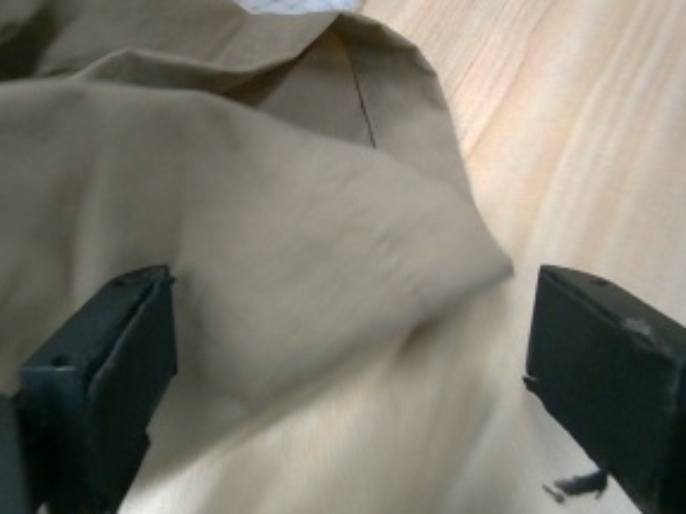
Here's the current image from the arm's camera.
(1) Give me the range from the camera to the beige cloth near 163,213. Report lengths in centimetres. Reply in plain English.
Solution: Maybe 11.2 cm.
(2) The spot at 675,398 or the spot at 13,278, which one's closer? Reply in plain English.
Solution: That's the spot at 675,398.
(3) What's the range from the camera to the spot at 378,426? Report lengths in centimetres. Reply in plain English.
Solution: About 9.8 cm from the camera.
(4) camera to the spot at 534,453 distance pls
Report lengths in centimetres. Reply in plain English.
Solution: I'd estimate 10.8 cm.
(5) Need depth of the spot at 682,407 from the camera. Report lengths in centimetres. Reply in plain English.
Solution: It's 6.4 cm away.
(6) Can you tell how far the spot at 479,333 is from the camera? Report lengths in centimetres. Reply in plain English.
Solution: That's 11.0 cm.
